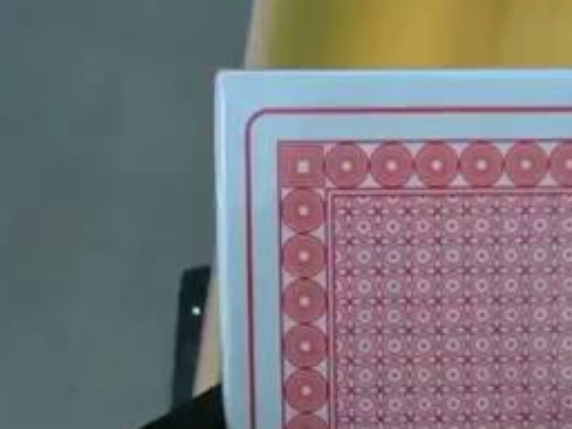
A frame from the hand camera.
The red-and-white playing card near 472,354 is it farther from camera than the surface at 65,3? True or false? false
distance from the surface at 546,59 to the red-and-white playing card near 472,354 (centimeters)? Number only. 29.2
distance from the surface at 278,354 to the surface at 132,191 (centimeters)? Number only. 153.4
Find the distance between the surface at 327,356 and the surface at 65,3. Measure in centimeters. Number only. 183.3
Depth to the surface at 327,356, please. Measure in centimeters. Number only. 9.0
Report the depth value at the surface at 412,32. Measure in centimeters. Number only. 38.1
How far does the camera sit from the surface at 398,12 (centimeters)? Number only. 38.7
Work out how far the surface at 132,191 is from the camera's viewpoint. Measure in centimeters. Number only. 159.3
